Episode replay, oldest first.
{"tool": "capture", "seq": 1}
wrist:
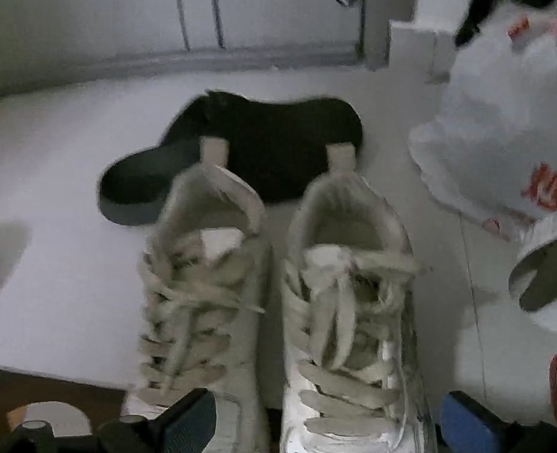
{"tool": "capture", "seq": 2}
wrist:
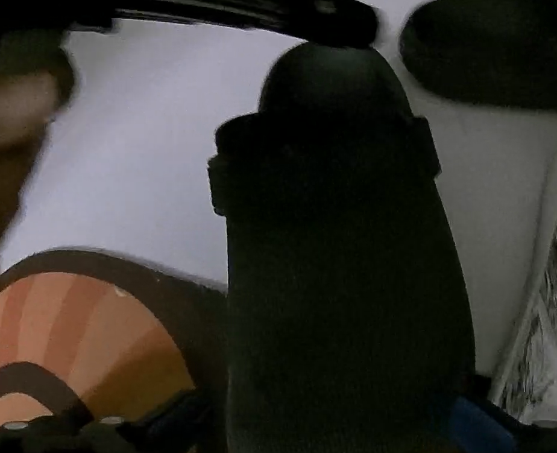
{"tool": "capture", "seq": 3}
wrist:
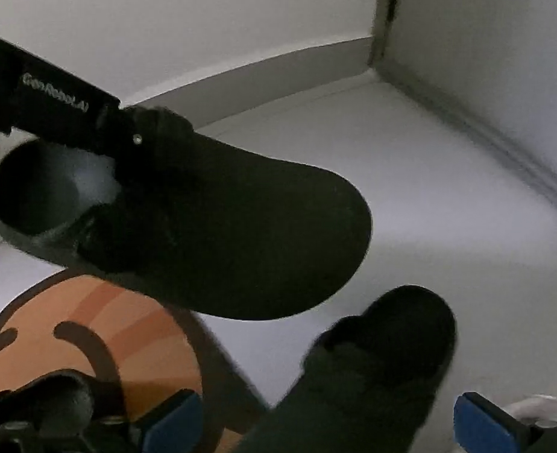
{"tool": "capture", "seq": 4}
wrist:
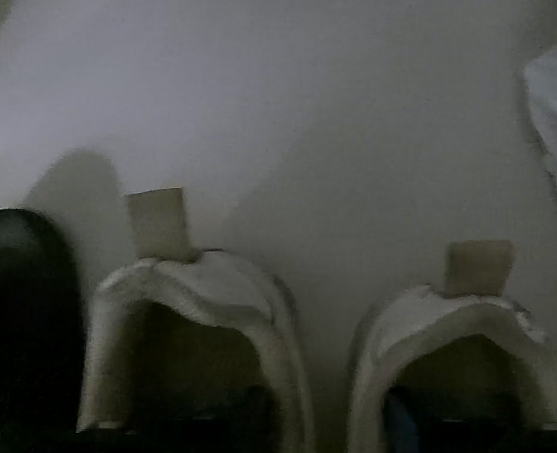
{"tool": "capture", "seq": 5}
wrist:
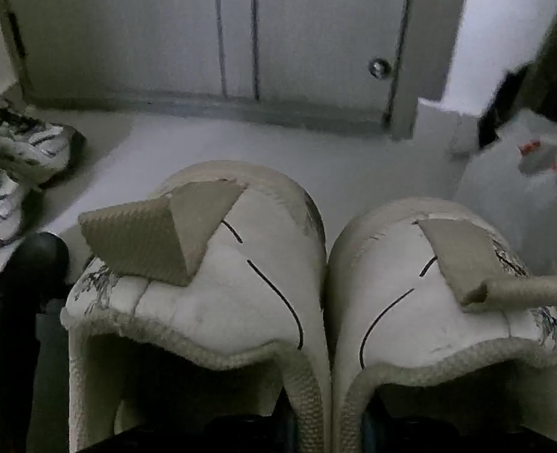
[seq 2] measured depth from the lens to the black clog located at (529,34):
254 mm
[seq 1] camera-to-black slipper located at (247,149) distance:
421 mm
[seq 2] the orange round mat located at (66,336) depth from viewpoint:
288 mm
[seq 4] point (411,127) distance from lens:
245 mm
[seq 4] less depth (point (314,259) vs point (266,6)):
point (314,259)
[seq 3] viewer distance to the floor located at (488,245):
516 mm
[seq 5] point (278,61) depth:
652 mm
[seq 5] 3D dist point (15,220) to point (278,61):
431 mm
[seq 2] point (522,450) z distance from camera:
71 mm
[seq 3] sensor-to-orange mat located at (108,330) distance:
437 mm
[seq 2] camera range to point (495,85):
249 mm
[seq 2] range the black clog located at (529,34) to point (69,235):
367 mm
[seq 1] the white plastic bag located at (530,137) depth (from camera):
322 mm
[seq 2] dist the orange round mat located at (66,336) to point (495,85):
329 mm
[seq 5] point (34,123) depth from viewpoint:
614 mm
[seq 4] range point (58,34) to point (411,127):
287 mm
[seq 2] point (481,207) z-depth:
244 mm
